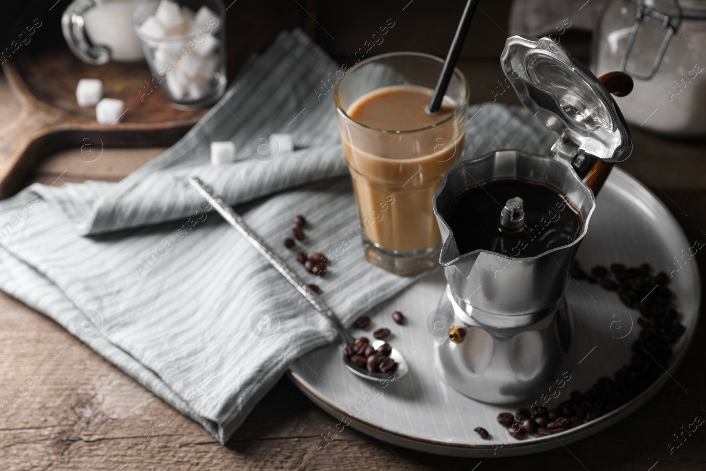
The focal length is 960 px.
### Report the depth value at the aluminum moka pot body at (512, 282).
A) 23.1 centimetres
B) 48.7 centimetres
B

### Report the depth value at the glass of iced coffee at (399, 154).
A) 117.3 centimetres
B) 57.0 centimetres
B

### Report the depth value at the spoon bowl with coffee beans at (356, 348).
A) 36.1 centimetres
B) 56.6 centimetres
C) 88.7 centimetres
B

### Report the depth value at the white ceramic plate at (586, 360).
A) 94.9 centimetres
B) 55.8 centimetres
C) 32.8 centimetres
B

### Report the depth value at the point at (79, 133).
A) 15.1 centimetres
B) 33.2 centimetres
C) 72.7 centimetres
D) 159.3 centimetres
C

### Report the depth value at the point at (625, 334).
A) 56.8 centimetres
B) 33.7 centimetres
A

